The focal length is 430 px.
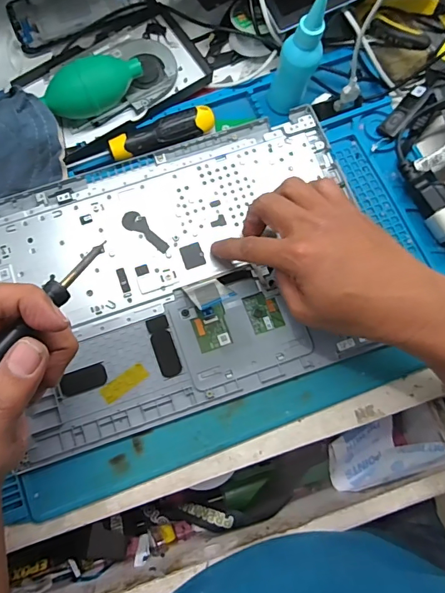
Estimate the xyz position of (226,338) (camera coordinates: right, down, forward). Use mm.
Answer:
(1, 36, 381)

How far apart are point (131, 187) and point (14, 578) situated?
15.94 inches

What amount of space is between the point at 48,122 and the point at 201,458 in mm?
330

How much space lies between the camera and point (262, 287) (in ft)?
1.280

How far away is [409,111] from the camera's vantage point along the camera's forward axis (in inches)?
16.95

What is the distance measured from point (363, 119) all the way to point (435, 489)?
1.151 feet

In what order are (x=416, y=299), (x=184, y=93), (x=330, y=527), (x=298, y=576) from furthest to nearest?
(x=184, y=93)
(x=330, y=527)
(x=298, y=576)
(x=416, y=299)

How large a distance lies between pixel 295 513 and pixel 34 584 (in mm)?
267

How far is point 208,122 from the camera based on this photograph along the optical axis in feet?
1.331

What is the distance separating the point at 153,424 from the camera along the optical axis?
1.190 feet

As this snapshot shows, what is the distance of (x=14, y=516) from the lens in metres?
0.336

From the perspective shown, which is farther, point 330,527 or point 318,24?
point 330,527

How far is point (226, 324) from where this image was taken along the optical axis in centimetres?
38.2

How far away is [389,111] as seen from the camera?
1.446ft

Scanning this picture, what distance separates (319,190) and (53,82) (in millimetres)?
252

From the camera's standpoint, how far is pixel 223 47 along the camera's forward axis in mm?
451

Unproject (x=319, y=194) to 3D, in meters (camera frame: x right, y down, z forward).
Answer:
(0.072, -0.080, 0.338)

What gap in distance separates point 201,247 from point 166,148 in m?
0.102

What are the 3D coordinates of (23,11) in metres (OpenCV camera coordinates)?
(-0.221, -0.317, 0.431)

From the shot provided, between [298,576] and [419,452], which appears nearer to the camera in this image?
[298,576]

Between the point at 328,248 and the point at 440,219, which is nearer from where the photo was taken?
the point at 328,248

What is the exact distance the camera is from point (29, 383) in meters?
0.207

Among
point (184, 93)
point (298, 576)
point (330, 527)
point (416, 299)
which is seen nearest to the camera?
point (416, 299)
